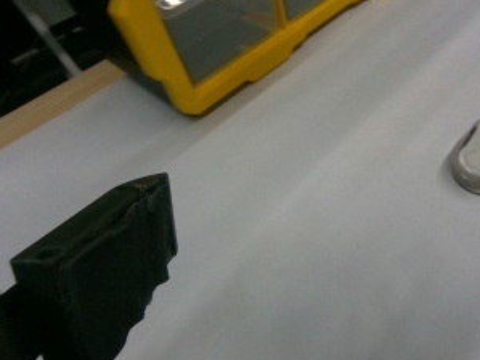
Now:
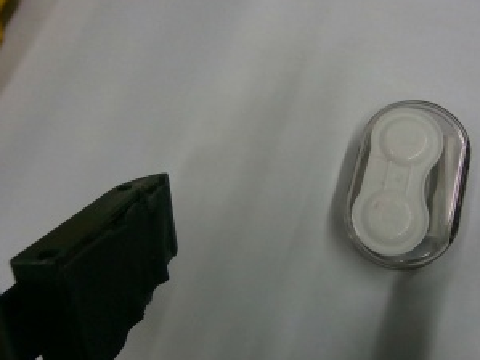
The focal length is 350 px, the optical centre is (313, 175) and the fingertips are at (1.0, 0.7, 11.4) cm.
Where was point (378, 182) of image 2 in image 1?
[477, 143]
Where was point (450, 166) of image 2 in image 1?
out of view
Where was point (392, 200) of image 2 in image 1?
out of view
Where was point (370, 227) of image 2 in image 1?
[468, 159]
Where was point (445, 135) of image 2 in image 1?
out of view
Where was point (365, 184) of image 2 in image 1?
[470, 142]
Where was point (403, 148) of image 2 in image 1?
out of view
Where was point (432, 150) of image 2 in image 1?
out of view
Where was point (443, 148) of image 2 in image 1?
out of view
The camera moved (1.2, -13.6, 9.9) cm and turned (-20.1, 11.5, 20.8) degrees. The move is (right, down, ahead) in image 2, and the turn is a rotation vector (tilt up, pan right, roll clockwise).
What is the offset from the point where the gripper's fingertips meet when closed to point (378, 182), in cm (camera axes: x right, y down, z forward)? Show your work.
In image 1: (477, 143)
Lens distortion: small
Without the rotation = (477, 143) rotated by (20.1, -11.5, -20.8) degrees = (368, -31)
Disparity in y = -31 − 182 = -213 px
Pixels from centre = -31 − 175 = -206 px
Depth = (focal length × move down − pixels from centre × move ahead) ÷ disparity = (350 × (-13.6) − (-206) × 9.9) ÷ (-213) = (-4760 − (-2039.4)) ÷ (-213) = -2720.6 ÷ (-213) = 12.8 cm
Right of the camera = (x − centre x) × depth ÷ focal length = (378 − 313) × 12.8 ÷ 350 = 2.4 cm
Down from the camera = (y − centre y) × depth ÷ focal length = (182 − 175) × 12.8 ÷ 350 = 0.3 cm
From the fingertips = (right, down, depth) − fingertips = (2.4, 0.3, 12.8) − (1.0, 0.7, 11.4) = (1.4, -0.4, 1.4) cm
Between the fingers? no
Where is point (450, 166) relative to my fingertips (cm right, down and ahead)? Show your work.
In image 1: out of view, so can't triangulate
Depth ≈ 12.9 cm
Right of the camera = (x − centre x) × depth ÷ focal length = (450 − 313) × 12.9 ÷ 350 = 5.0 cm
Down from the camera = (y − centre y) × depth ÷ focal length = (166 − 175) × 12.9 ÷ 350 = -0.3 cm
From the fingertips = (right, down, depth) − fingertips = (5.0, -0.3, 12.9) − (1.0, 0.7, 11.4) = (4.0, -1.0, 1.5) cm
Between the fingers? no
